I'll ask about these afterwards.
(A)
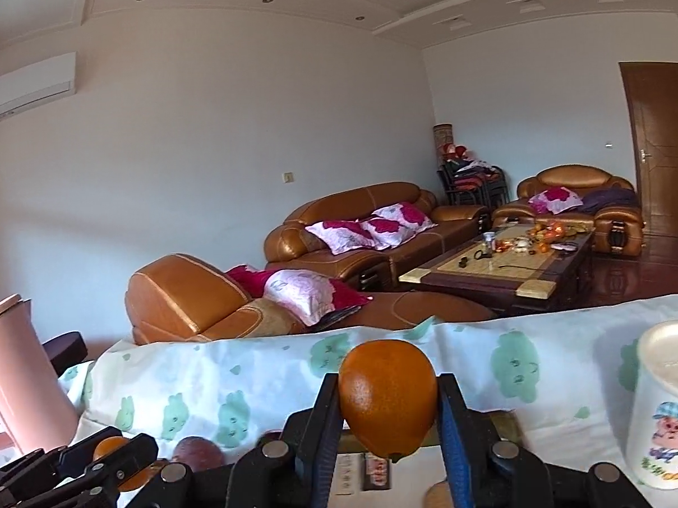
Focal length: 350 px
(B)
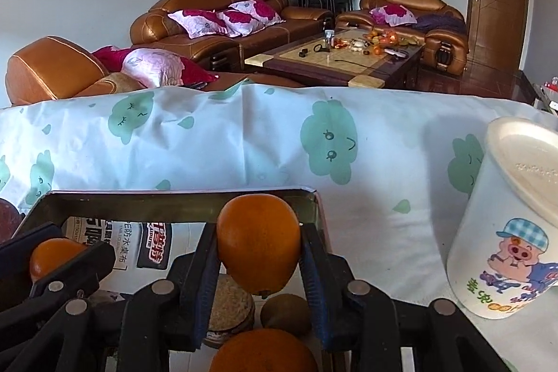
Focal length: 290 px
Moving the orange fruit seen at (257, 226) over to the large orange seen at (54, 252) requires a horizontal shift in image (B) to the left.
